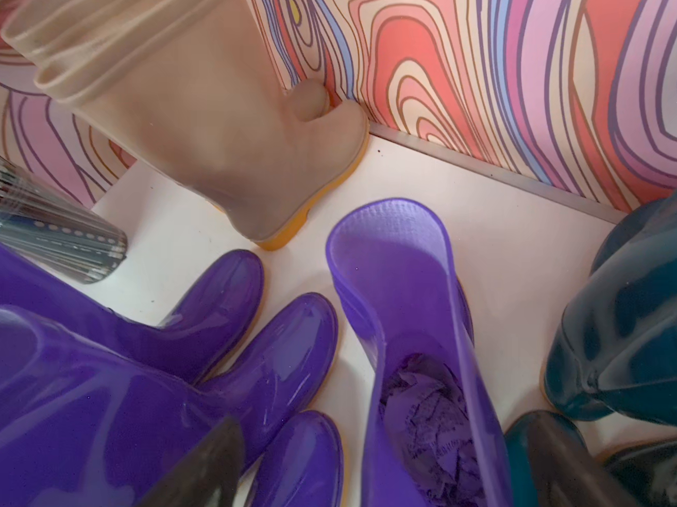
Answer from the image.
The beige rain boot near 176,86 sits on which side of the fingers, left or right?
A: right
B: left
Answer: B
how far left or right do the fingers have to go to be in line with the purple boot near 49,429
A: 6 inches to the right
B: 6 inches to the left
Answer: B
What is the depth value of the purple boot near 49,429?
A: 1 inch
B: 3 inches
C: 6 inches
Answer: C
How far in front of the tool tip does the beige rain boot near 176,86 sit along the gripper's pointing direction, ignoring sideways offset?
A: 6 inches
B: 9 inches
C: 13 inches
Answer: B
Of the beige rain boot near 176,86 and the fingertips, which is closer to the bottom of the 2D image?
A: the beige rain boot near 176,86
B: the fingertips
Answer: B
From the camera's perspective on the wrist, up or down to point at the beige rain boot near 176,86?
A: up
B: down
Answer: A
